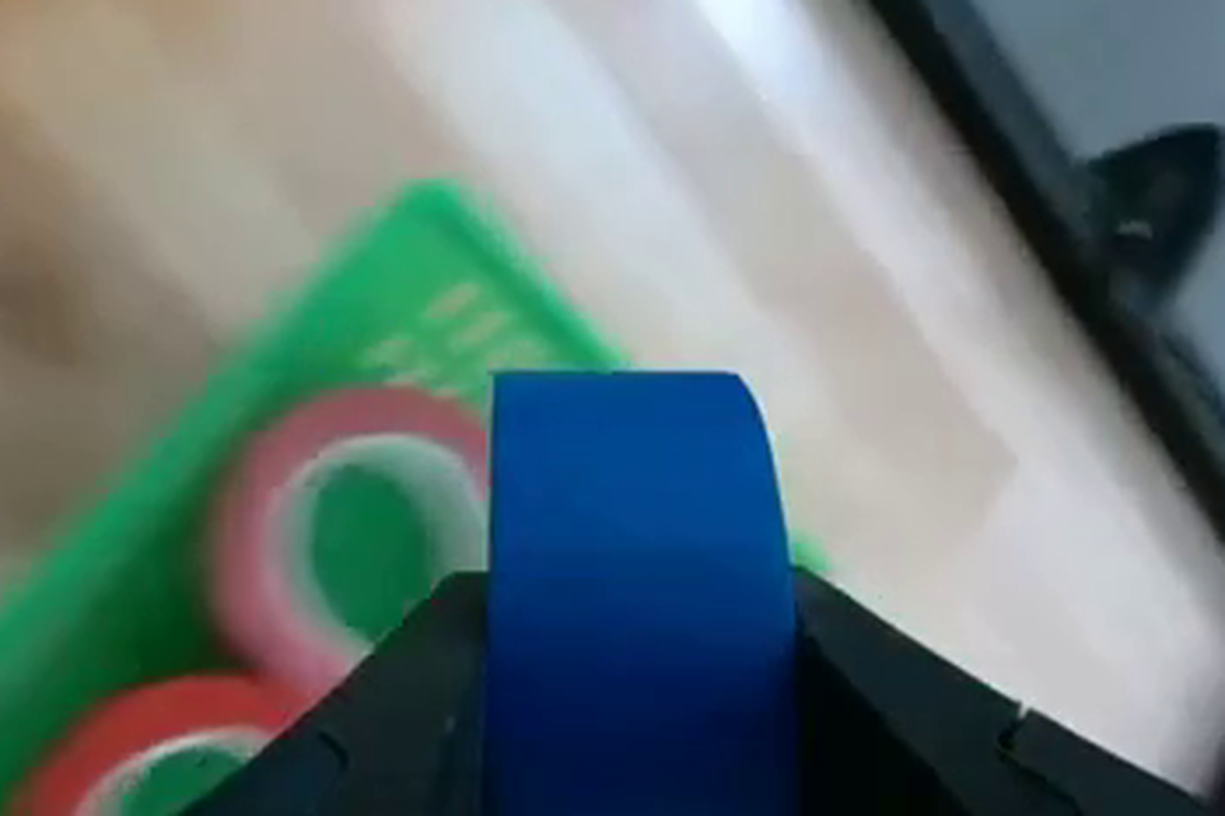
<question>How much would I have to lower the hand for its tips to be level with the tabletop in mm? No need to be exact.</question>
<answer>131 mm</answer>
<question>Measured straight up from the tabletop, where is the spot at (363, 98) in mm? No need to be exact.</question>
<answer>0 mm</answer>
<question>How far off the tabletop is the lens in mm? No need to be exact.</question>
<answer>225 mm</answer>
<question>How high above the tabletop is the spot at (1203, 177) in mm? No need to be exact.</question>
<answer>33 mm</answer>
